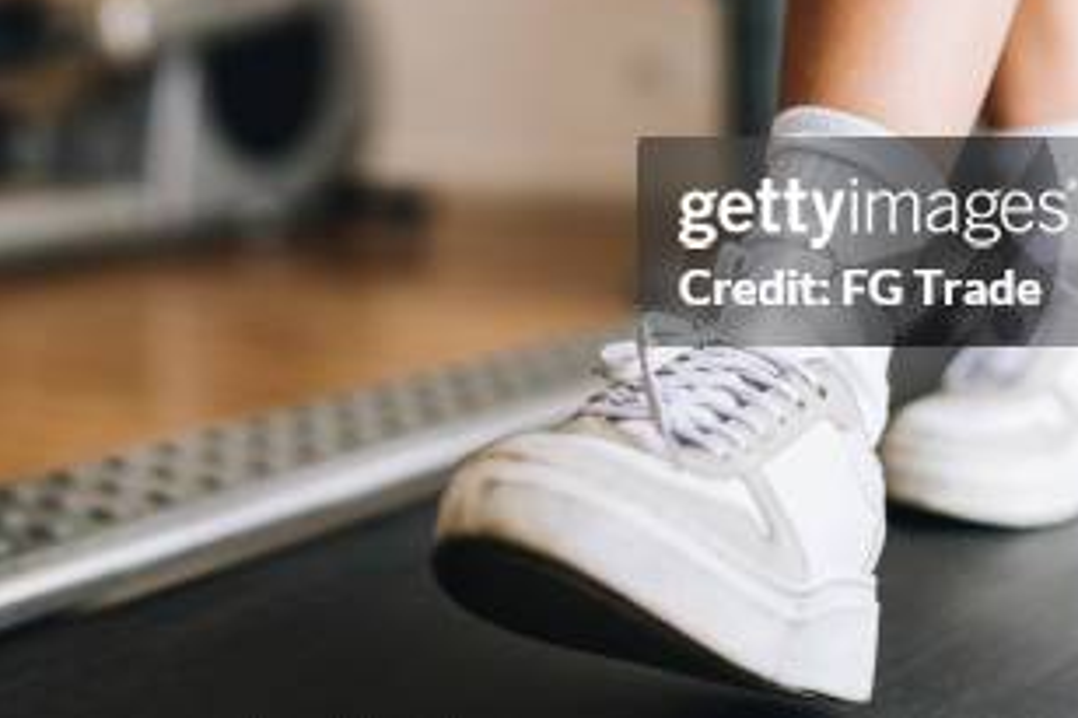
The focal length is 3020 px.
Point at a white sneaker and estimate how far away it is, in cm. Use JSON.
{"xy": [684, 523], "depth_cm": 123.8}
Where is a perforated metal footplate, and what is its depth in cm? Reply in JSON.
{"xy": [180, 506], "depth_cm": 163.7}
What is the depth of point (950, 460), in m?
1.61
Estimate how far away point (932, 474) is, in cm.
160.9
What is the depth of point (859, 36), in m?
1.32
